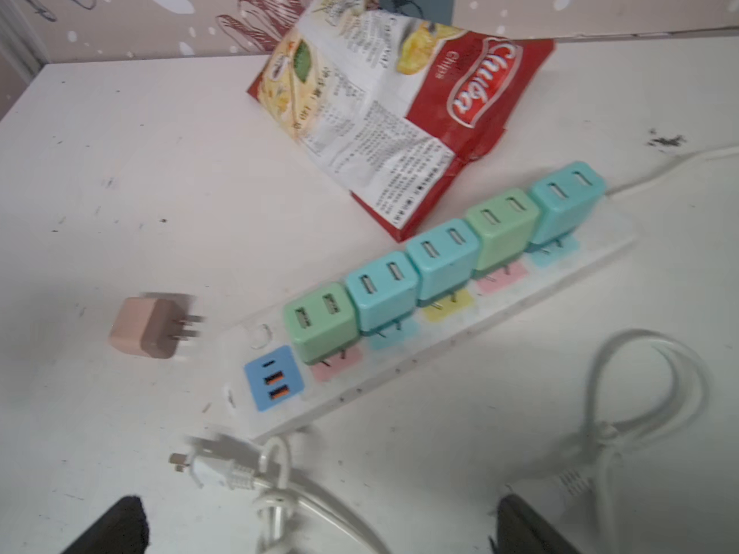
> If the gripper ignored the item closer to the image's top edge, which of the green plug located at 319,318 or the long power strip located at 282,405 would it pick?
the long power strip
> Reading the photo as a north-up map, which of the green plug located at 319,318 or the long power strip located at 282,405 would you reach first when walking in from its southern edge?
the long power strip
